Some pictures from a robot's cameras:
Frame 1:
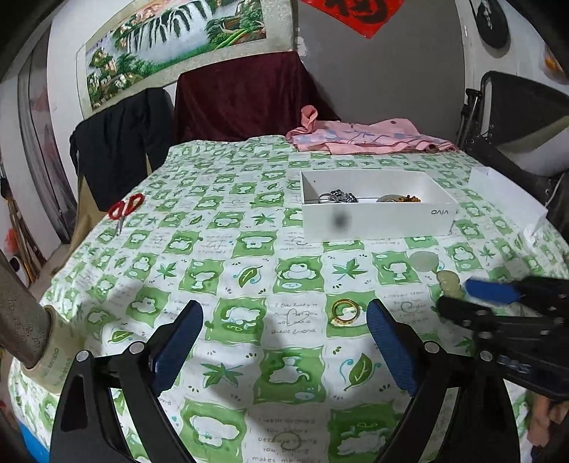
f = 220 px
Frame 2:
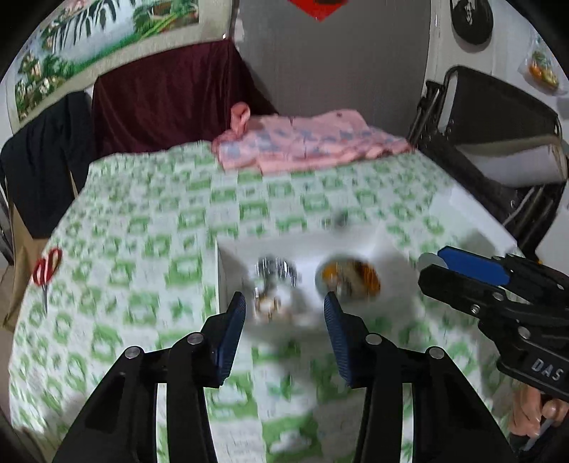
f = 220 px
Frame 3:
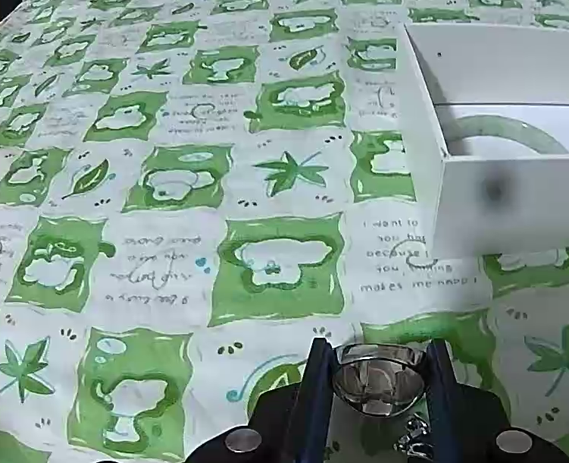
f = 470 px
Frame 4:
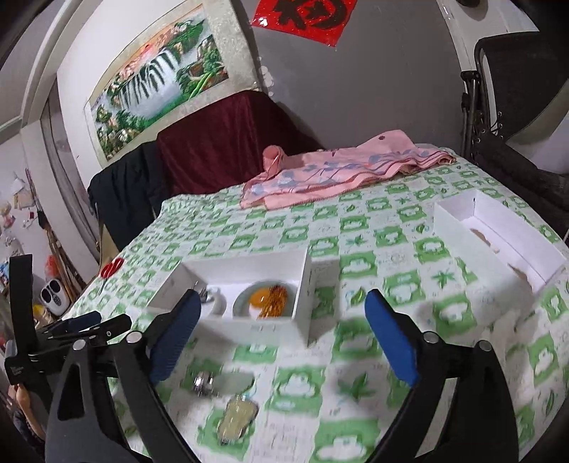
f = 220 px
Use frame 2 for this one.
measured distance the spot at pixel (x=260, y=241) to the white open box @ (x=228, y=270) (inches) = 2
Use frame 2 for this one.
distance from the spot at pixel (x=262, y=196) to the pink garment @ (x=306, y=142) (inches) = 8
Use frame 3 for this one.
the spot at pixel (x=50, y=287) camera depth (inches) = 7
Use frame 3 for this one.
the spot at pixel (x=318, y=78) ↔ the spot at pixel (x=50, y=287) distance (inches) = 6
